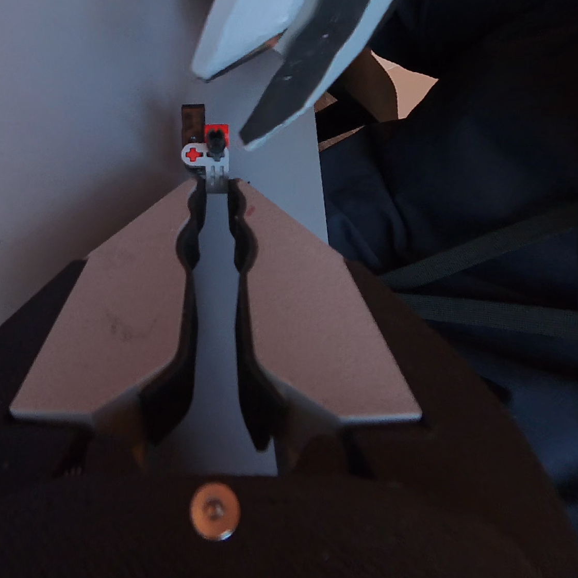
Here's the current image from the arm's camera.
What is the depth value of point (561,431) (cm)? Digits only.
27.1
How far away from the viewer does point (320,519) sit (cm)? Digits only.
5.6
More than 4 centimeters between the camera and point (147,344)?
Yes.
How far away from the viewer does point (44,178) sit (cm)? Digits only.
10.7
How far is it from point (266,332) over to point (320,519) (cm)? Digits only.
3.2
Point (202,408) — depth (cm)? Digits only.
15.6
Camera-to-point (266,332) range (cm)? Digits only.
8.1
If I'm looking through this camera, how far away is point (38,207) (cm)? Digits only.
10.6
